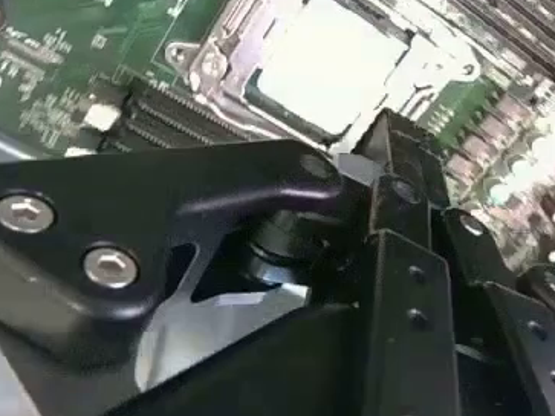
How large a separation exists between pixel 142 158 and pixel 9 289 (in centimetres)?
3.1

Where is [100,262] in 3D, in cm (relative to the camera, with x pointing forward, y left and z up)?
(7.6, 2.1, -0.6)

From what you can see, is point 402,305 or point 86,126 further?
point 86,126

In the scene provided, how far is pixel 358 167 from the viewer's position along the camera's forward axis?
13.5cm

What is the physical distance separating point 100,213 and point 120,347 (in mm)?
18

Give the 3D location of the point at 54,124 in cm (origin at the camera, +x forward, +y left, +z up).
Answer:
(24.6, 8.5, 3.3)

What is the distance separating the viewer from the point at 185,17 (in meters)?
0.221

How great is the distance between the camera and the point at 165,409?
6.6cm

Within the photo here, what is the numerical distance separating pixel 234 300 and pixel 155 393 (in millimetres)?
42

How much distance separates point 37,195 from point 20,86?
0.175m

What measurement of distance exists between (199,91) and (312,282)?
0.136 metres

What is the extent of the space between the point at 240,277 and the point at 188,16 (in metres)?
0.139

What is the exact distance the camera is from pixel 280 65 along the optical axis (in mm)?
222

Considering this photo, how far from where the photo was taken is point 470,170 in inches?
9.92

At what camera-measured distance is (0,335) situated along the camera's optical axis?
75 mm

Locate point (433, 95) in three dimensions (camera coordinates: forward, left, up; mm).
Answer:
(231, -61, 44)

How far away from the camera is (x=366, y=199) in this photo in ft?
0.399

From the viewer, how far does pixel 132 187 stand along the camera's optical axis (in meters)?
0.090

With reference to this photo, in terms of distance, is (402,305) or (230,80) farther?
(230,80)

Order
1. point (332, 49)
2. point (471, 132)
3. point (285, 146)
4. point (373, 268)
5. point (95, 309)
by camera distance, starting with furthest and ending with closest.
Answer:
point (471, 132) > point (332, 49) > point (285, 146) > point (373, 268) > point (95, 309)

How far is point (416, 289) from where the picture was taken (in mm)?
90

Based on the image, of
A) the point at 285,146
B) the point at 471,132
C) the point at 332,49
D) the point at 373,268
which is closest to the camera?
the point at 373,268

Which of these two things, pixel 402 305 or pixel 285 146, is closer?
pixel 402 305
